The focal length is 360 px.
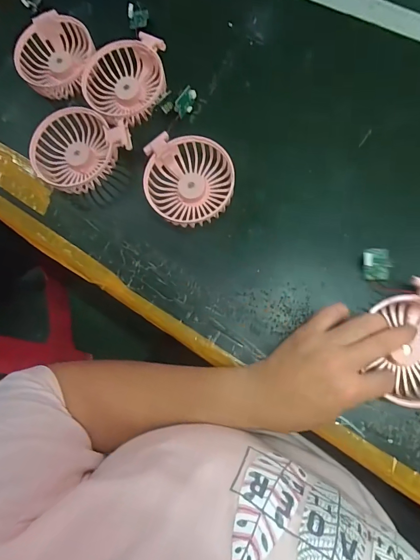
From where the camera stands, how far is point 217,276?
1.214 feet

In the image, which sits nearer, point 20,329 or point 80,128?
point 80,128

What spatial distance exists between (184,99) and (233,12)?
13.1cm

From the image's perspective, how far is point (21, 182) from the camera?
1.385 feet

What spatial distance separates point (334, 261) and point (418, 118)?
0.630 feet

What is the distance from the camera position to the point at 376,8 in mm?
402

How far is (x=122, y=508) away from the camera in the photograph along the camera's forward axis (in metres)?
0.21

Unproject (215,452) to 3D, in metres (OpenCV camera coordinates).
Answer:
(0.004, 0.123, 0.259)

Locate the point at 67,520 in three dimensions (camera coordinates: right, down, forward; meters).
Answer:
(-0.074, 0.124, 0.188)

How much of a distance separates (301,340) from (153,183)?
8.62 inches

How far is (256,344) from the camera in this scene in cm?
35.4

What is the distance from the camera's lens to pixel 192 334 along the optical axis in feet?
1.19

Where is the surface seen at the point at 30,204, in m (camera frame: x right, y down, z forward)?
(-0.201, -0.085, 0.408)

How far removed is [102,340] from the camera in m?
1.41

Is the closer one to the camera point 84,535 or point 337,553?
point 84,535

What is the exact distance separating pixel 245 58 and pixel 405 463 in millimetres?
438

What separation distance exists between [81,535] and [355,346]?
0.721 ft

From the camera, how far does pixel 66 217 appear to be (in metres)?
0.41

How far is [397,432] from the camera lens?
1.058 ft

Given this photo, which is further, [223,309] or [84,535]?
[223,309]

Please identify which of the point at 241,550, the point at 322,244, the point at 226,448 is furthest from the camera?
the point at 322,244

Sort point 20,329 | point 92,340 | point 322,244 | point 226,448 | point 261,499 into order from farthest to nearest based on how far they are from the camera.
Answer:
point 92,340
point 20,329
point 322,244
point 226,448
point 261,499

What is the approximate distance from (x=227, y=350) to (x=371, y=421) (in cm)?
14.2
